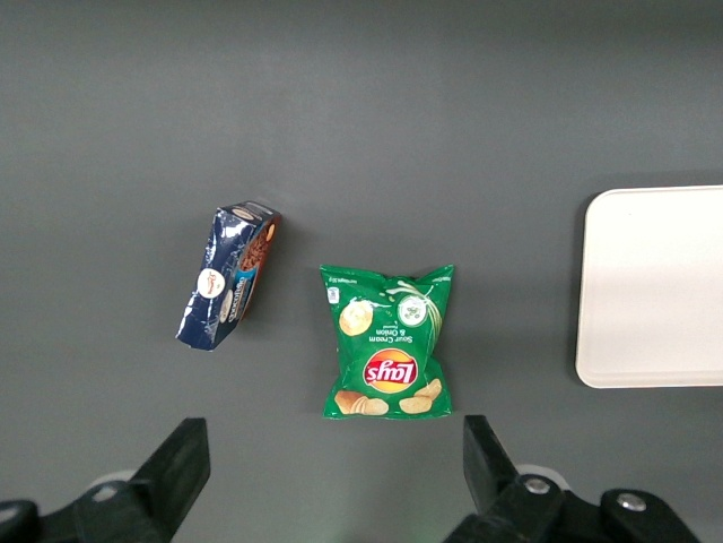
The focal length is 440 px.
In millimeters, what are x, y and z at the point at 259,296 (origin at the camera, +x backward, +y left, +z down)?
(-574, 138, 26)

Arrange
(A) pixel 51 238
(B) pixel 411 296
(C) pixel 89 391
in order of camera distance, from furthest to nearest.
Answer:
(C) pixel 89 391, (A) pixel 51 238, (B) pixel 411 296

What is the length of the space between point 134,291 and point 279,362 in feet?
0.687

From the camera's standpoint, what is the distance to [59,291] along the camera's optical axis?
56.8cm

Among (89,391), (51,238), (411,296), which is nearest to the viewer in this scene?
(411,296)

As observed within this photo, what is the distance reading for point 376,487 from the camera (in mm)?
628

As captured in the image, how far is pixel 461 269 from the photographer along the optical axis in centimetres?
56.0

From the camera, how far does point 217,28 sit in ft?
1.646

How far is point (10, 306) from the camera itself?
572 millimetres

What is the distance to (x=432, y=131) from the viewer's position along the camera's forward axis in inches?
20.61

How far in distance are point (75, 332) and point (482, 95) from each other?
0.601 meters

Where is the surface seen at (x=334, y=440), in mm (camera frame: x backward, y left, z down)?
(-615, 42, 229)

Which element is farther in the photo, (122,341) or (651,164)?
(122,341)

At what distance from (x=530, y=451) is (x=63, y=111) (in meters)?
0.749

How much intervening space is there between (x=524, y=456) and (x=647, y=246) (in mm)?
330

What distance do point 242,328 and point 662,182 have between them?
56.1 cm

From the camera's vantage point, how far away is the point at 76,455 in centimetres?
62.0

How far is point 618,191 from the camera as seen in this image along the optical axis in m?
0.531

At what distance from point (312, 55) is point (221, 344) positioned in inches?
14.84

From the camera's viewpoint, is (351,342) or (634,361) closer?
(351,342)

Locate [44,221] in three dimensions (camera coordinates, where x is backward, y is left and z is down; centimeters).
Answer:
(-54.8, 40.3, -7.1)

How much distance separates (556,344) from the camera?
0.579m

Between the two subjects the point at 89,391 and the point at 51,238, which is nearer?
the point at 51,238
